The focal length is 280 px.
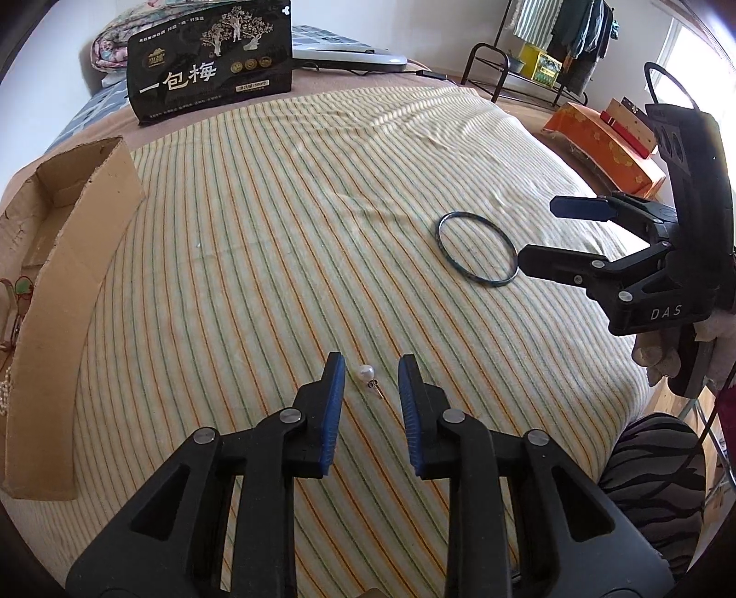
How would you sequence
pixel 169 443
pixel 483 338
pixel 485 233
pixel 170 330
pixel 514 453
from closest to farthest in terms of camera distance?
pixel 514 453
pixel 169 443
pixel 170 330
pixel 483 338
pixel 485 233

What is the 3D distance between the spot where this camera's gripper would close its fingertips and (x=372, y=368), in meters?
0.010

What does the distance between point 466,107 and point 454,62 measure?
1.947 meters

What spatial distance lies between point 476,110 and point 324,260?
0.381 metres

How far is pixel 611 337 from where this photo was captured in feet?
0.577

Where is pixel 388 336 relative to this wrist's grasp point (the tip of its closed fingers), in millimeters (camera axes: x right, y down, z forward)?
(11, -10, 21)

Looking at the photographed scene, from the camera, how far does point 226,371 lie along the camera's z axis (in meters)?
0.126

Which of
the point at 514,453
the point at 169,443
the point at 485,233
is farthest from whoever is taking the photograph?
the point at 485,233

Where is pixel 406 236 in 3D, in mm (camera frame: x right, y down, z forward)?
(26, -37, 192)

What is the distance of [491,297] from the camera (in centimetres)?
17.5

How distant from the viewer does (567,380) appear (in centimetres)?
15.2

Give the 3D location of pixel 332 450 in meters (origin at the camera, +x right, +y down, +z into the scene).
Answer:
(-0.011, 0.047, 0.073)

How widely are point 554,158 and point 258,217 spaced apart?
1.381 ft

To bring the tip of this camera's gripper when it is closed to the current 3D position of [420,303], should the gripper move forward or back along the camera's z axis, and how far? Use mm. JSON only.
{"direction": "forward", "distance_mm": 34}

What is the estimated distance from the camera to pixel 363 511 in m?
0.103

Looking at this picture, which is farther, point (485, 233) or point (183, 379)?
point (485, 233)

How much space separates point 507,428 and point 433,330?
7.3cm

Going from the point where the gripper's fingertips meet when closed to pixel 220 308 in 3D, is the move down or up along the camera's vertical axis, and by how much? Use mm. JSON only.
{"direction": "up", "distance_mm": 24}

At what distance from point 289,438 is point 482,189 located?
0.253 metres

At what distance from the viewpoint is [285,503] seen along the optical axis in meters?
0.046

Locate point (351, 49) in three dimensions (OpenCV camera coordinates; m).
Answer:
(-0.041, -0.567, 0.489)

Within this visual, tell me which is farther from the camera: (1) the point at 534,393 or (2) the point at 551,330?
(2) the point at 551,330

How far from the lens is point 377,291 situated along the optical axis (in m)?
0.165

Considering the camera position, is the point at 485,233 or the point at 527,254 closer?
the point at 527,254

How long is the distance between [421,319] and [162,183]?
24.1 centimetres

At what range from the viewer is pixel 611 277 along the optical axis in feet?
0.321

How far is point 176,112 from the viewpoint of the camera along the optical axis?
261 mm
